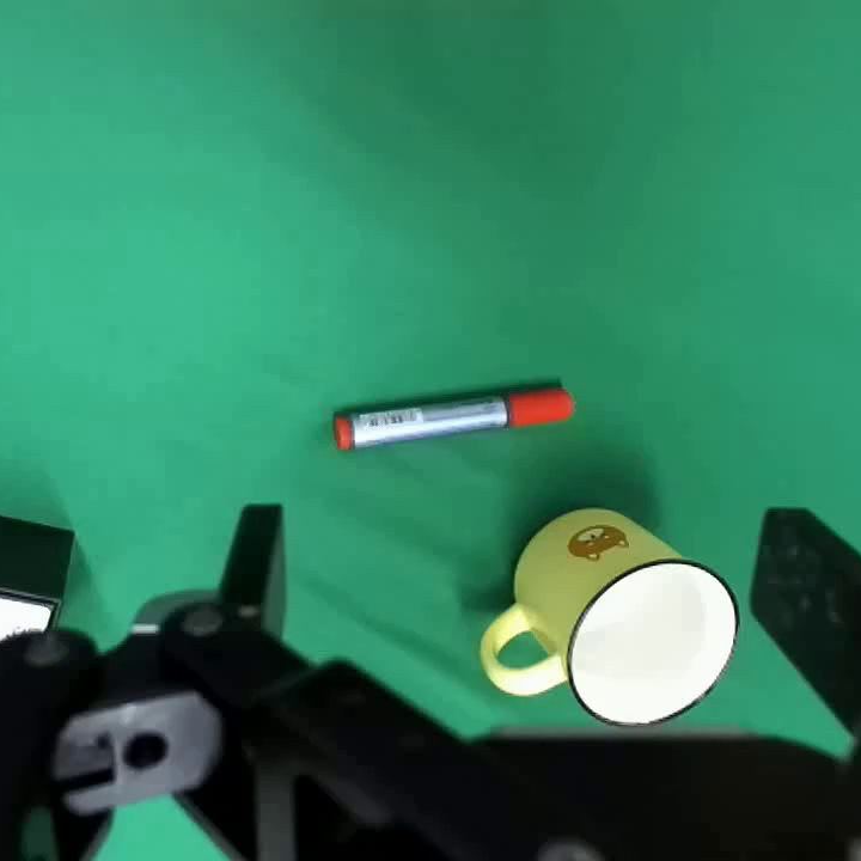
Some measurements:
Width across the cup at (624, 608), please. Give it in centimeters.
about 11.5 centimeters
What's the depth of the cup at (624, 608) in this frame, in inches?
about 17.3 inches
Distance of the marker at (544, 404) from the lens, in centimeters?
about 46.4 centimeters
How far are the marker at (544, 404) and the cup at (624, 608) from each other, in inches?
about 4.4 inches
